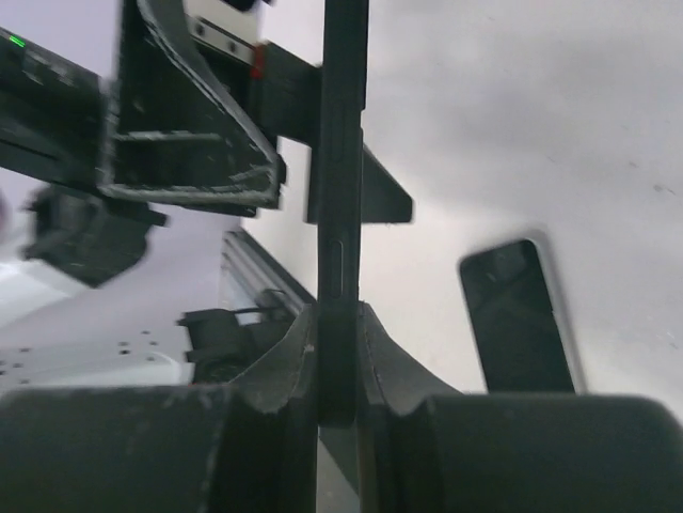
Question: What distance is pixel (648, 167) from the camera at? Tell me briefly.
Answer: The z-distance from the camera to pixel (648, 167) is 8.5 in.

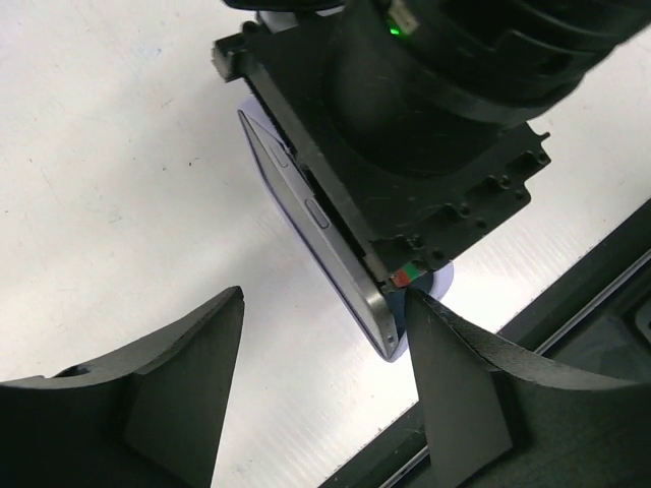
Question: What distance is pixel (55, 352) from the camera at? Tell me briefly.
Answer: The z-distance from the camera to pixel (55, 352) is 10.1 in.

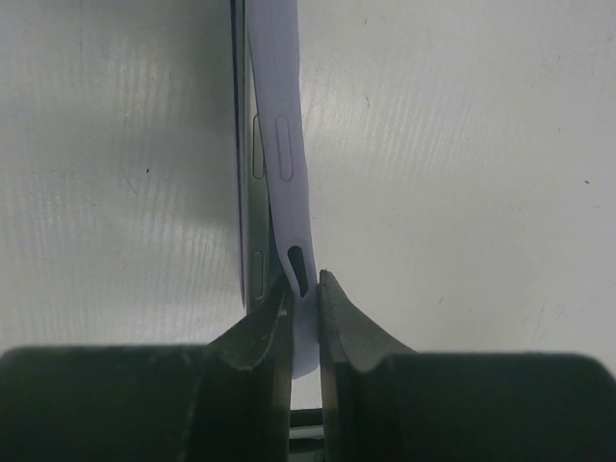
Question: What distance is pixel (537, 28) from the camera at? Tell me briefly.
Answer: The z-distance from the camera to pixel (537, 28) is 7.5 in.

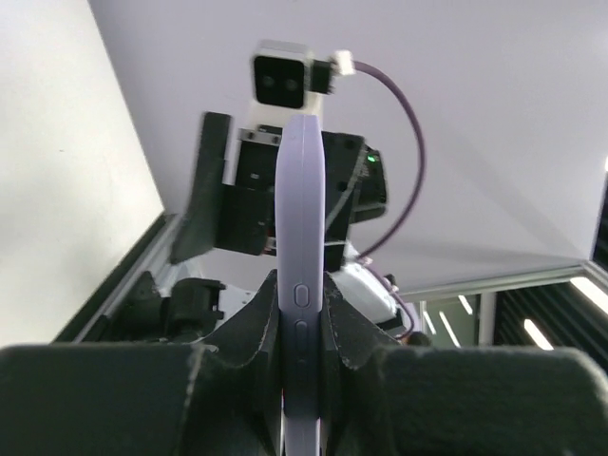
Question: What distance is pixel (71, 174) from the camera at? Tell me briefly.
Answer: The z-distance from the camera to pixel (71, 174) is 19.5 in.

